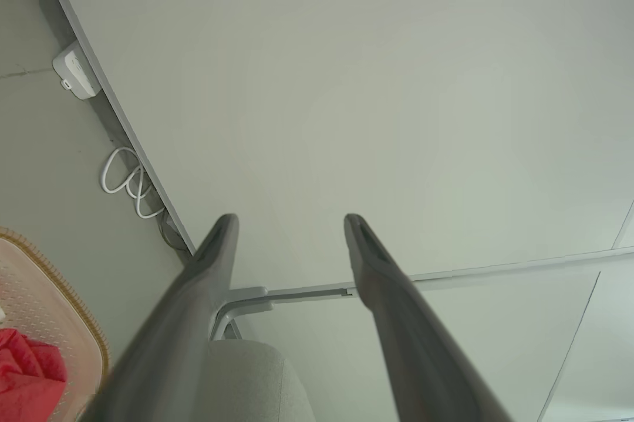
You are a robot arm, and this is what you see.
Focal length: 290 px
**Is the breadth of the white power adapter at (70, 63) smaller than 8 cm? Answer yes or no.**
Yes

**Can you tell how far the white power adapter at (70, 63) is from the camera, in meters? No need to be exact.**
0.57 m

